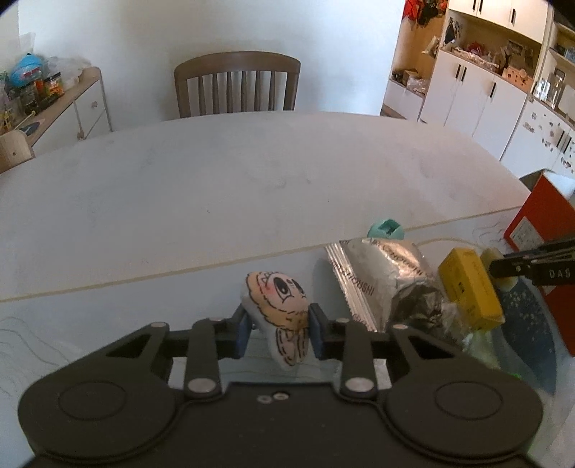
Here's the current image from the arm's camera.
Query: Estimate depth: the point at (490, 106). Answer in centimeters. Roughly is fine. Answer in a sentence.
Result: Relative to the camera, the point at (490, 106) sits at a depth of 142cm.
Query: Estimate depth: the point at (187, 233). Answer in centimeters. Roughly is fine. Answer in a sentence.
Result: Relative to the camera, the point at (187, 233) sits at a depth of 23cm.
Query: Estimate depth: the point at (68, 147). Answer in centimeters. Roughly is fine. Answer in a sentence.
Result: Relative to the camera, the point at (68, 147) sits at a depth of 33cm.
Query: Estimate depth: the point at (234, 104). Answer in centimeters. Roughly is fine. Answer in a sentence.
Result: Relative to the camera, the point at (234, 104) sits at a depth of 92cm.
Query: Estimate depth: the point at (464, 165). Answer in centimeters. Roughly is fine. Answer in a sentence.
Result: Relative to the camera, the point at (464, 165) sits at a depth of 39cm.
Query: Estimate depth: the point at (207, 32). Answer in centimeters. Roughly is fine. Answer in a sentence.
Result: Relative to the camera, the point at (207, 32) sits at a depth of 73cm.
